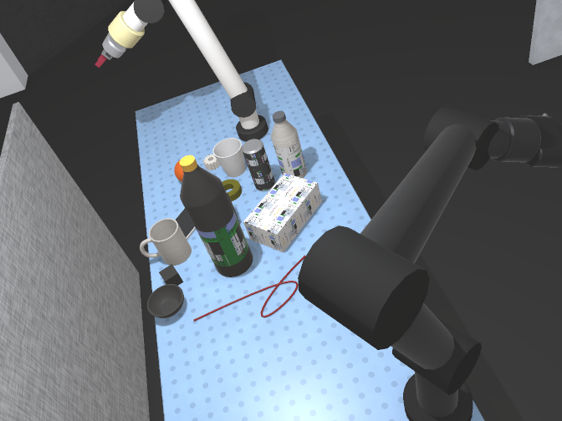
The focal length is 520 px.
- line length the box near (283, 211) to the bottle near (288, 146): 6.8 inches
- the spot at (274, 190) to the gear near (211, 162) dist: 10.9 inches
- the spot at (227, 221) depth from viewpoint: 41.0 inches
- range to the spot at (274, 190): 47.8 inches
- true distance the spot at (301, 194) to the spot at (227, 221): 8.7 inches
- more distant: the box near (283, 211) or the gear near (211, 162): The gear
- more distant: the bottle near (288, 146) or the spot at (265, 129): The spot at (265, 129)
